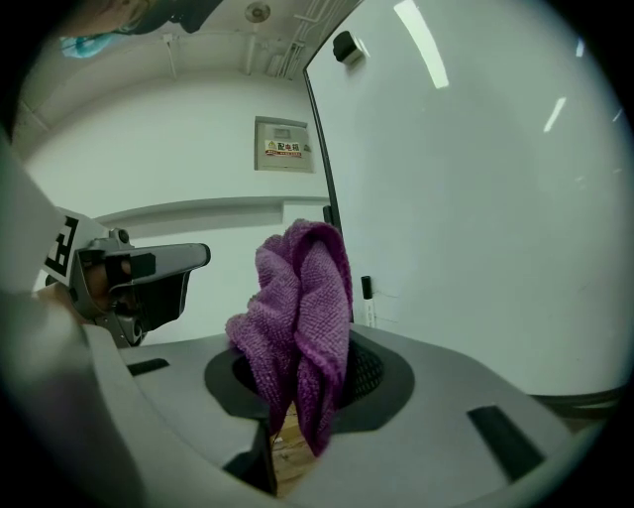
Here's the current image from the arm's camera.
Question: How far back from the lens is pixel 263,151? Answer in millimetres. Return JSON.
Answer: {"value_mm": 999}

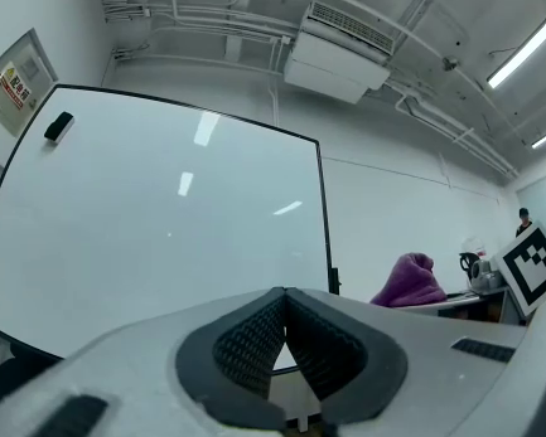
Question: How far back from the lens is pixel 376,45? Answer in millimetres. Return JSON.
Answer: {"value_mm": 1157}

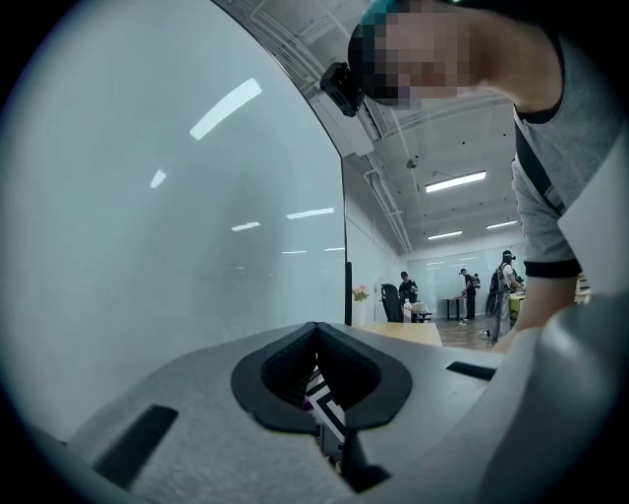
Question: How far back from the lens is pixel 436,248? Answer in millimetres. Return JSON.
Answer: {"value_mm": 4412}

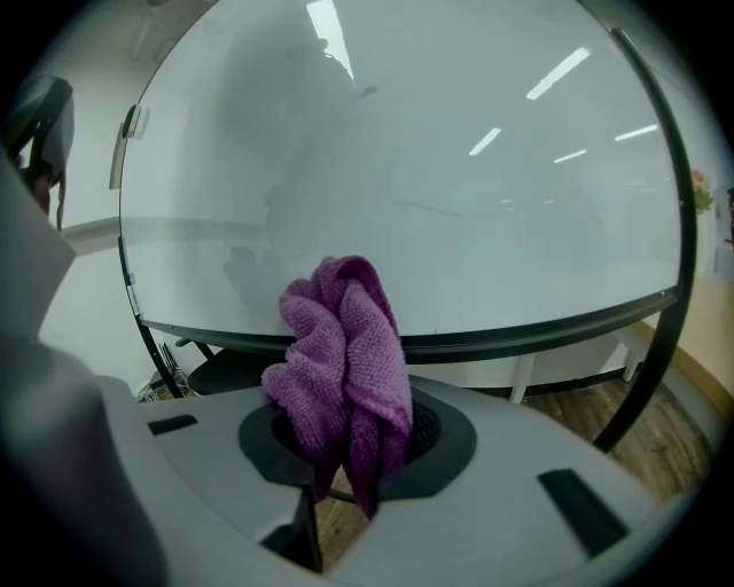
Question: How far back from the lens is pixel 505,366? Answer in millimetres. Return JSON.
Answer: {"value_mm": 674}

